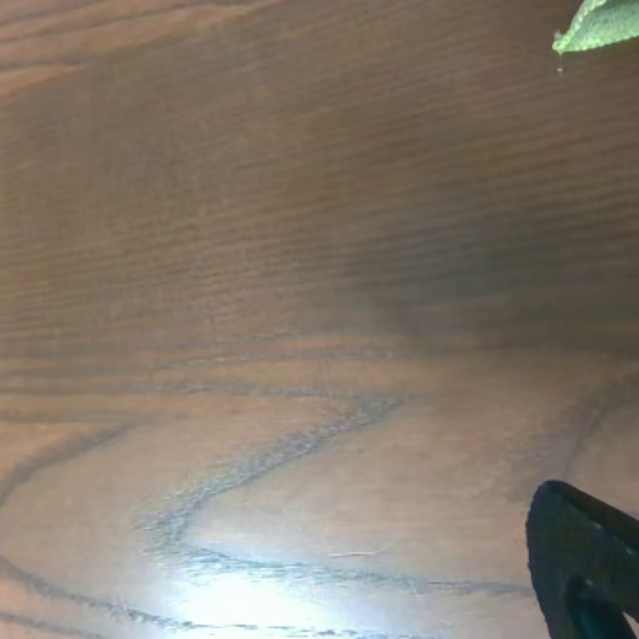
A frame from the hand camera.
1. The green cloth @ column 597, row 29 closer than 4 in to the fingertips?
nope
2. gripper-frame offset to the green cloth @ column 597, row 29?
4.9 in right, then 3.2 in up, then 6.1 in forward
